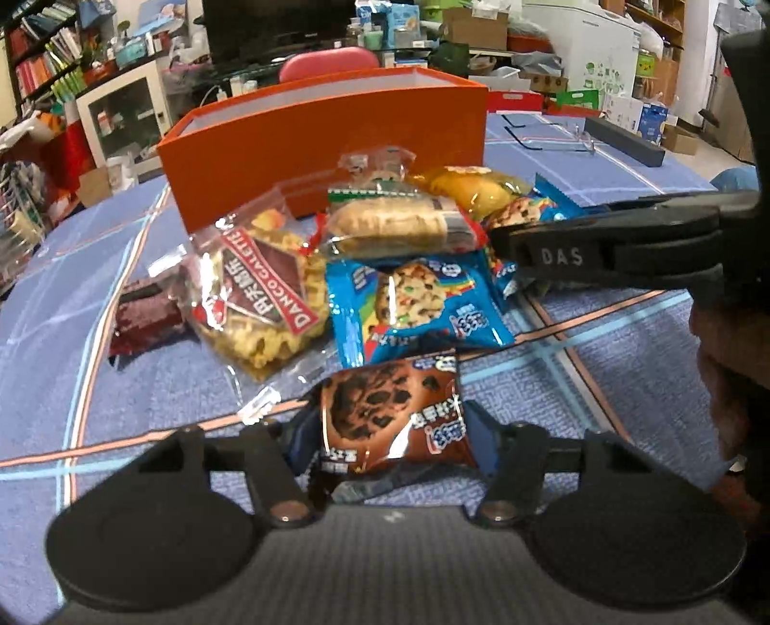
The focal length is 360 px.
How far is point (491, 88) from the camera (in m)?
1.34
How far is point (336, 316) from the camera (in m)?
0.18
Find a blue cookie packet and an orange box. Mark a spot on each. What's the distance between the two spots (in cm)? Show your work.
Blue cookie packet: at (394, 309), depth ≈ 18.0 cm
Orange box: at (231, 150), depth ≈ 23.1 cm
Offset across the image ≈ 17.6 cm
Depth offset = 23.1 - 18.0 = 5.1 cm
Straight-line distance = √(offset across the image² + depth offset²) = √(17.6² + 5.1²) = 18.3 cm
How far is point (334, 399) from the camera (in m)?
0.14
